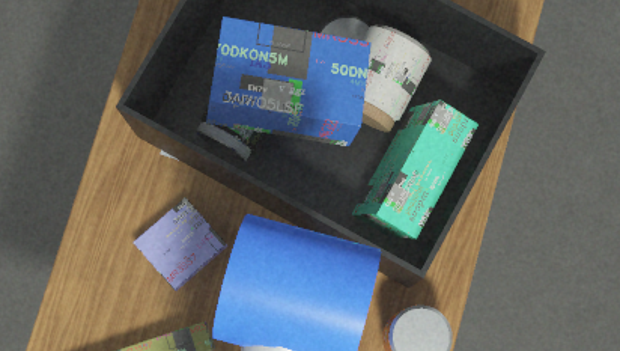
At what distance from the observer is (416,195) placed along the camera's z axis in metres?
1.28

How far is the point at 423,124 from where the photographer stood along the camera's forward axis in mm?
1300

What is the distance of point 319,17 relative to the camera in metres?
1.43

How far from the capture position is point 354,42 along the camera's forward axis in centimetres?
123.2

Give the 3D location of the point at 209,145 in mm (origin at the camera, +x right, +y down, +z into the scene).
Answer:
(-129, -39, 1400)

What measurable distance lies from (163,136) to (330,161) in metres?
0.24

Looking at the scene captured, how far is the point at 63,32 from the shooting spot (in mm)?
2223

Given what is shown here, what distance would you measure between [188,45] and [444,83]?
13.22 inches

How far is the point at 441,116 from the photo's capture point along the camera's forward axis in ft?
4.25

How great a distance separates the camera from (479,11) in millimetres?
1436

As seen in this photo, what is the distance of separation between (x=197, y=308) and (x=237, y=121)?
0.27m

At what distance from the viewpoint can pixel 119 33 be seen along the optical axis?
222.4 cm

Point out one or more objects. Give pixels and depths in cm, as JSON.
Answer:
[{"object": "box", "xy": [179, 244], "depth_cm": 135.3}]

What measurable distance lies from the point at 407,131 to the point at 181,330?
1.216ft

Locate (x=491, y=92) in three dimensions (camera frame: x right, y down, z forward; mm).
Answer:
(237, -108, 1414)
